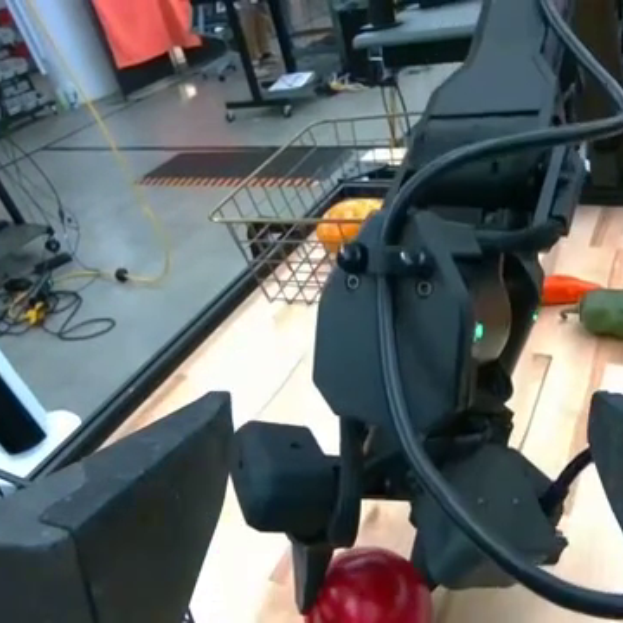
To avoid the red tomato-like fruit at pixel (376, 590), does the gripper need to move down or up in the image?
Answer: up
would the gripper's fingertips end up short of the red tomato-like fruit at pixel (376, 590) after going 0.3 metres forward?
Answer: no
